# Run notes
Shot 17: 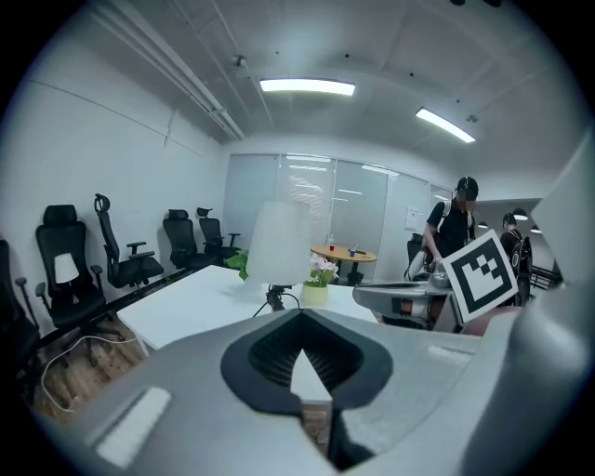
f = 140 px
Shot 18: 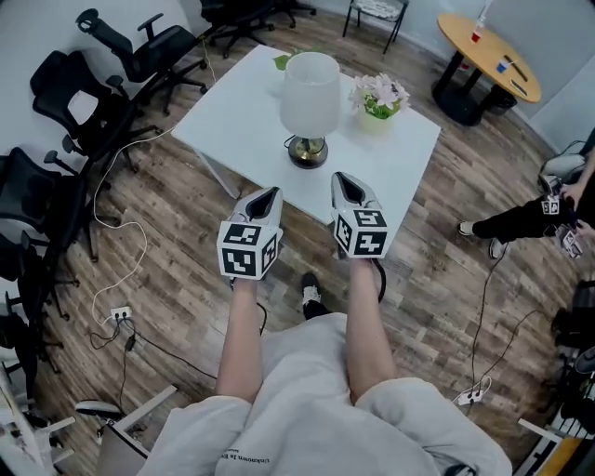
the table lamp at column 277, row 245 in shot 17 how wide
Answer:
5.0 in
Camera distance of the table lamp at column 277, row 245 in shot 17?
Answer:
10.4 in
